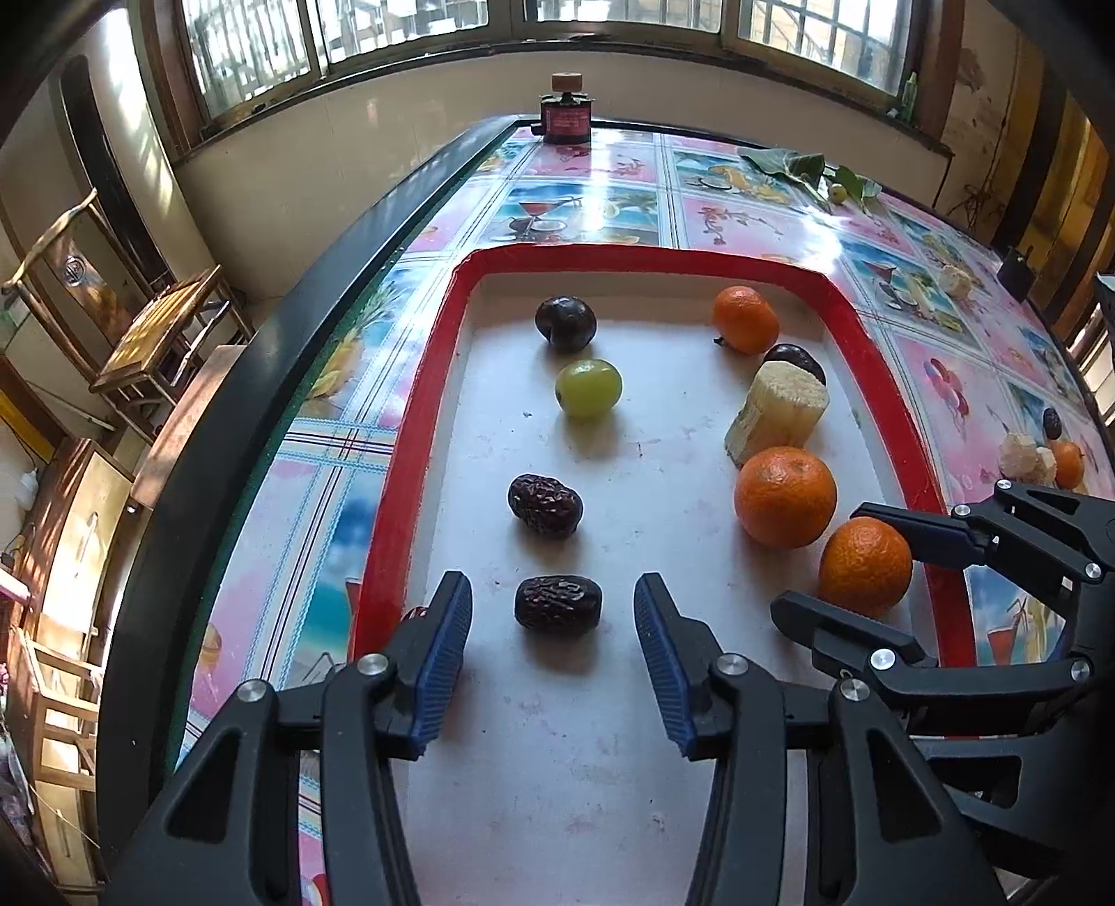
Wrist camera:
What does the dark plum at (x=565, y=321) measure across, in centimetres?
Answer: 2.7 cm
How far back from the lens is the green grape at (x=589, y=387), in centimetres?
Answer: 15.6 cm
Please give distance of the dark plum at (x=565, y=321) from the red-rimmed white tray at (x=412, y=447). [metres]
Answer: 0.084 m
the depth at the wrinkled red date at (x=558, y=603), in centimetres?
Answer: 12.0 cm
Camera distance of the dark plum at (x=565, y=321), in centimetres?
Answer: 17.6 cm
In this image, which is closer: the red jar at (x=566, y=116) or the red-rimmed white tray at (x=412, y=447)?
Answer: the red-rimmed white tray
